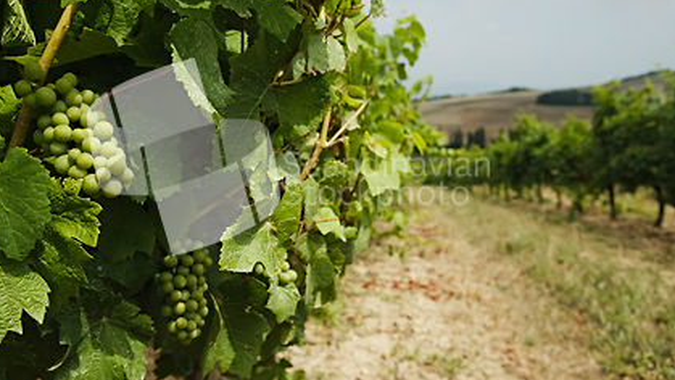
| object length the bunch of green grapes at column 74, row 132 | 144mm. |
| the bunch of green grapes at column 74, row 132 depth (from camera) | 468mm. |
